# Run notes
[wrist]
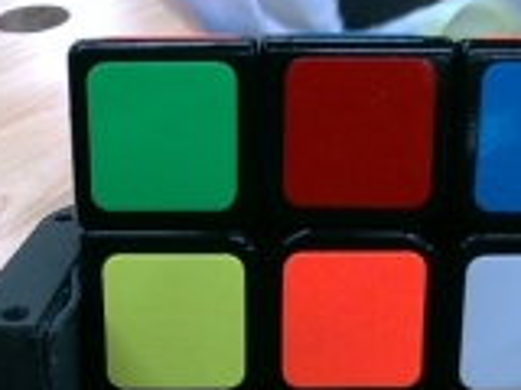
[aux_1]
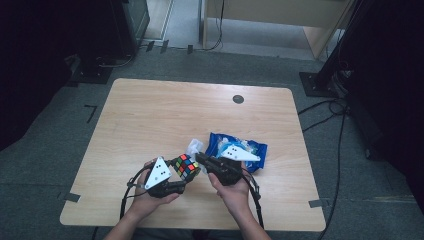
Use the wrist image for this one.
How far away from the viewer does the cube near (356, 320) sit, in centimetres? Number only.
8.0
